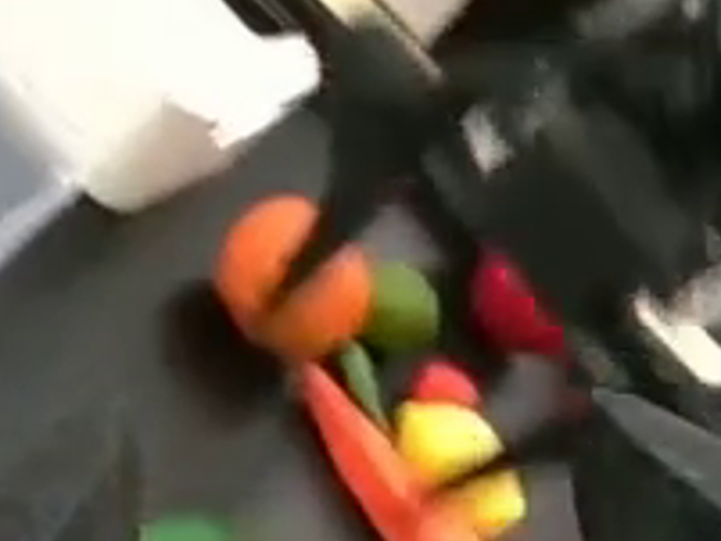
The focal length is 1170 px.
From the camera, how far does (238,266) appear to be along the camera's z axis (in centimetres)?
54.1

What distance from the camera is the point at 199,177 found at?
61.8cm

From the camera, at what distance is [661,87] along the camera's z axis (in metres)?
0.321

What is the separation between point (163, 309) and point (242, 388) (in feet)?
0.173

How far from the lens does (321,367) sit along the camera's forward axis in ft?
1.930

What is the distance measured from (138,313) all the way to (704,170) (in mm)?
291

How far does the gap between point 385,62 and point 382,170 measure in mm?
33

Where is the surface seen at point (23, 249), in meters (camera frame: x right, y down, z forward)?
(-0.152, -0.010, 0.509)

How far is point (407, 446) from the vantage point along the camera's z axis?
566mm

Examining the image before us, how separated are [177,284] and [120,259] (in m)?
0.032

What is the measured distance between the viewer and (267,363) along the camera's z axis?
57.0 cm

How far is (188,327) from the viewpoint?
0.549 metres

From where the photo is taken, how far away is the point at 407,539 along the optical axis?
534 mm

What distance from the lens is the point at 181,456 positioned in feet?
1.631

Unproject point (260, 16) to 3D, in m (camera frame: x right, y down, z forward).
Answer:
(-0.068, -0.169, 0.763)

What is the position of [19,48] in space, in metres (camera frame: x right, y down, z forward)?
(-0.163, -0.106, 0.537)
